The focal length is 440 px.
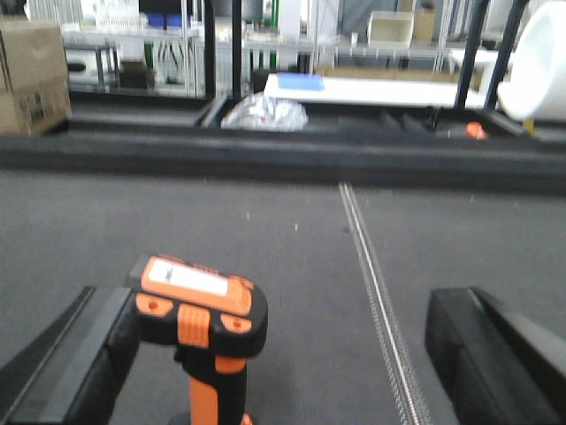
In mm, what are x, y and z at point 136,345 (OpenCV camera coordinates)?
(-35, 35, 106)

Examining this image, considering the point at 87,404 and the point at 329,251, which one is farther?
the point at 329,251

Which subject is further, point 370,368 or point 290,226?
point 290,226

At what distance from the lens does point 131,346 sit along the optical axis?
0.10 m

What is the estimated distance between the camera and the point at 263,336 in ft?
1.00

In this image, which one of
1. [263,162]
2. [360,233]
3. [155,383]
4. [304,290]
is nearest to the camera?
[155,383]

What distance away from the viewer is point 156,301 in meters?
0.28

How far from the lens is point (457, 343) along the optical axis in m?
0.09

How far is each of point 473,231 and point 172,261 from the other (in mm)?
614

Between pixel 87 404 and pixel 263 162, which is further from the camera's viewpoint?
pixel 263 162

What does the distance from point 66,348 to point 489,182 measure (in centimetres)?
97.3

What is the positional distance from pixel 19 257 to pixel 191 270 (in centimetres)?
45.6

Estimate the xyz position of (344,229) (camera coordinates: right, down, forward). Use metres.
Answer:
(0.108, 0.055, 0.763)

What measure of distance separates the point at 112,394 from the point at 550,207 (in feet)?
3.18

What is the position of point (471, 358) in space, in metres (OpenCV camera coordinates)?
(0.038, 0.032, 0.088)

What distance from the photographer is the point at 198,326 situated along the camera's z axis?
0.28 m

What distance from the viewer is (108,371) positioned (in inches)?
3.43

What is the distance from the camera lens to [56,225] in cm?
73.3

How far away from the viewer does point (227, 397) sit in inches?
12.95

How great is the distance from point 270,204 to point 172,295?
552mm

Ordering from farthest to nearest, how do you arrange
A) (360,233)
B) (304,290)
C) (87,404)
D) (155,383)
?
(360,233) > (304,290) > (155,383) > (87,404)

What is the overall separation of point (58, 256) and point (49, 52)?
0.71 meters

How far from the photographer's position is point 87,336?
0.09 meters
